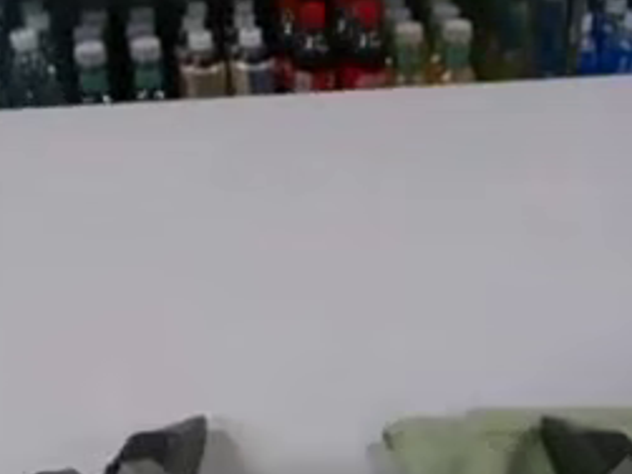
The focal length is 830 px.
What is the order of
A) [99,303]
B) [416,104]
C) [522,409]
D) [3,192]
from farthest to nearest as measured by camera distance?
[416,104]
[3,192]
[99,303]
[522,409]

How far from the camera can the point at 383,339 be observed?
268 mm

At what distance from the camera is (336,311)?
10.97 inches

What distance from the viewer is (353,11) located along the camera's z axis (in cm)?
115.1

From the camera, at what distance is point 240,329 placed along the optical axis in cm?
27.2

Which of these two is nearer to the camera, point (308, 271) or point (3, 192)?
point (308, 271)

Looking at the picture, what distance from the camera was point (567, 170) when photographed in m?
0.357

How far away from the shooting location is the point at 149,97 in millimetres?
1153

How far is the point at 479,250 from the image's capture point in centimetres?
30.8

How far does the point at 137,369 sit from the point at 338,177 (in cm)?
13.2

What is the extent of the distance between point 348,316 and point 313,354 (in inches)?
0.86

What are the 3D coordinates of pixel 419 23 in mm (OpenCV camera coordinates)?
(157, -323, 1264)

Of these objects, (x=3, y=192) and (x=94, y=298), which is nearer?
(x=94, y=298)

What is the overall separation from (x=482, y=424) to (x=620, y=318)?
0.236ft

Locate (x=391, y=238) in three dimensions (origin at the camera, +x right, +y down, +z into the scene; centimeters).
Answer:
(2.9, 0.1, 31.4)

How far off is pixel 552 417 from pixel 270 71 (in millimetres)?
968

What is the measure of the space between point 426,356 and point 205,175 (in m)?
0.140

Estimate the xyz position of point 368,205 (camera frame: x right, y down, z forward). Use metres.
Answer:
(0.021, -0.012, 0.333)

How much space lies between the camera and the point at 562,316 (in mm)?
276

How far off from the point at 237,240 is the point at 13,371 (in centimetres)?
9.5

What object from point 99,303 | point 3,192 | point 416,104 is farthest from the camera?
point 416,104

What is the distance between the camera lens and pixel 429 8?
4.122 feet

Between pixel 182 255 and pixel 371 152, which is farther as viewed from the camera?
pixel 371 152
